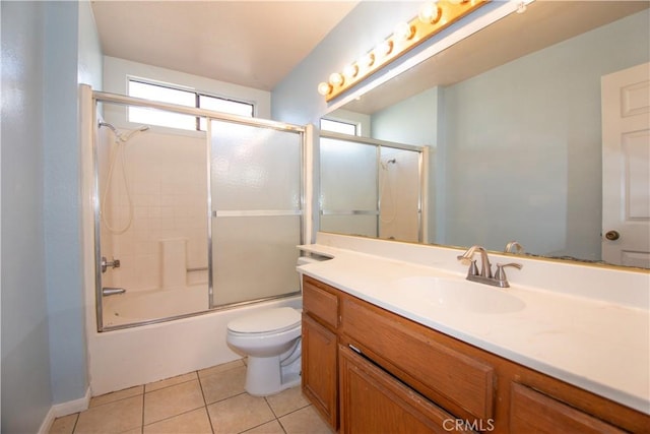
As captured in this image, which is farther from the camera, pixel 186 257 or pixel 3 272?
pixel 186 257

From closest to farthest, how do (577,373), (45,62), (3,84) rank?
(577,373), (3,84), (45,62)

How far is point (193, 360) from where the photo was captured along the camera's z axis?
6.13 ft

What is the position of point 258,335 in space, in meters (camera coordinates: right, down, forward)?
(-0.38, 0.67, 1.54)

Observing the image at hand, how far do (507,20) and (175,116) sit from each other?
9.30 feet

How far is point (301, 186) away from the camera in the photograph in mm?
2328

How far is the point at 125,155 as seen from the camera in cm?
249

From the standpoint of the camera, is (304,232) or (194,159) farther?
(194,159)

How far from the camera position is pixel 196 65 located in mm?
2607

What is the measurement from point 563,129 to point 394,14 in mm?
1128

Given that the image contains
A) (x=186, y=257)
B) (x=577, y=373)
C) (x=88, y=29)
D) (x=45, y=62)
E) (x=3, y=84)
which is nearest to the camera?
(x=577, y=373)

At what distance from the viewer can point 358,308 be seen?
3.43 feet

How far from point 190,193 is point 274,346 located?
1.91 m

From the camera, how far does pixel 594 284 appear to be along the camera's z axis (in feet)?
2.78

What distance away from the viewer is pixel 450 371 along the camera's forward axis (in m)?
0.71

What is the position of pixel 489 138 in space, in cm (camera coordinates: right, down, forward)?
(71, -34, 118)

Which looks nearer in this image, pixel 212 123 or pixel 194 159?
pixel 212 123

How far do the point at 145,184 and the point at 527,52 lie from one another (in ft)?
9.70

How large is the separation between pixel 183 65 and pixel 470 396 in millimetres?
3218

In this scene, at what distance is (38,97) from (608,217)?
244 cm

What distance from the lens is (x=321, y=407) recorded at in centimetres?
126

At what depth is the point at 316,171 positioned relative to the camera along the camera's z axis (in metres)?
2.26

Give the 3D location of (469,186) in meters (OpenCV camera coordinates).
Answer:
(0.67, -0.14, 1.25)
